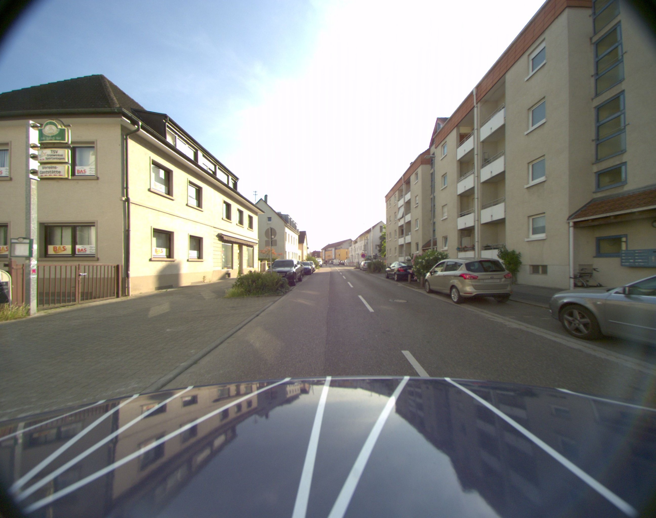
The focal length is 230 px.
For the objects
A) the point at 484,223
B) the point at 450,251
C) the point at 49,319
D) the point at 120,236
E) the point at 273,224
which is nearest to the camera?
the point at 49,319

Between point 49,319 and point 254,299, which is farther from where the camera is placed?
point 254,299

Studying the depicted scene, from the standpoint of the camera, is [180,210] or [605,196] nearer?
[605,196]

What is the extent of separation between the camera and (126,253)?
30.1 ft

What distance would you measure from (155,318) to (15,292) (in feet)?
11.3

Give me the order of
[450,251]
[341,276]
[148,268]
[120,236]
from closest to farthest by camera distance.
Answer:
[120,236] < [148,268] < [450,251] < [341,276]

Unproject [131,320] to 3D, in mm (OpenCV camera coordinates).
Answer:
(-5471, 1624, 6377)

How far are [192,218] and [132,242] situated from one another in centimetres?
435

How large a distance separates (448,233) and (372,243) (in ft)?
164

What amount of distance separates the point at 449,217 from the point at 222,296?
18.5 metres

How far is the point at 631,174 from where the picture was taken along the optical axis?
28.0 ft

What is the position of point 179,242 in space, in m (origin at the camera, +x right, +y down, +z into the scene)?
(-8.08, -1.04, 12.39)

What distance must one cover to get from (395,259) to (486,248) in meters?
20.9

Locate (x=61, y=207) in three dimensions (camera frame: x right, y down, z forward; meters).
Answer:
(-10.50, -2.14, 9.04)

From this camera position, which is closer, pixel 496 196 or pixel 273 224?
pixel 496 196

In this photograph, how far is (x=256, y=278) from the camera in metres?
11.5

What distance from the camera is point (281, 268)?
1435 centimetres

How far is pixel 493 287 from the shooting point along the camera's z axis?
23.6 feet

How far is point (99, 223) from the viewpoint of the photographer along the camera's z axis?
9024mm

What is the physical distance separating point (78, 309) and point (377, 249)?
218 ft

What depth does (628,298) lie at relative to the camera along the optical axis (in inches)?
144

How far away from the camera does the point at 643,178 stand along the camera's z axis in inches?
322

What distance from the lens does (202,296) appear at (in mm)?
10274
